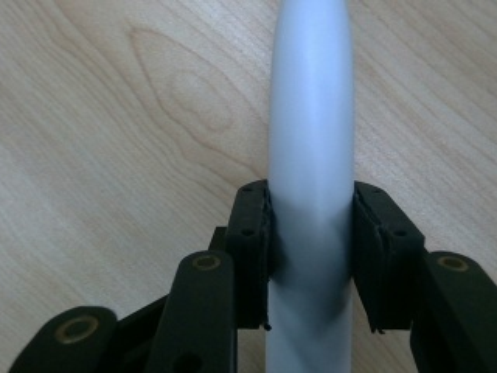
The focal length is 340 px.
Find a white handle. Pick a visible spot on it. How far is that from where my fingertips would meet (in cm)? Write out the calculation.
Where the fingertips would meet: pixel (305, 206), depth: about 11.2 cm
White handle: pixel (311, 156), depth: about 8.2 cm
Forward = object depth - fingertip depth = 8.2 - 11.2 = -3.0 cm
Right of the fingertips: about -0.1 cm
Down from the fingertips: about -1.4 cm
Straight-line distance = sqrt(forward^2 + right^2 + down^2) = sqrt((-3.0)^2 + (-0.1)^2 + (-1.4)^2) = 3.3 cm
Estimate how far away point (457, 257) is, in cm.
7.0
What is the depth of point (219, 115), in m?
0.111
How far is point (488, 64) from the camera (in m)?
0.109
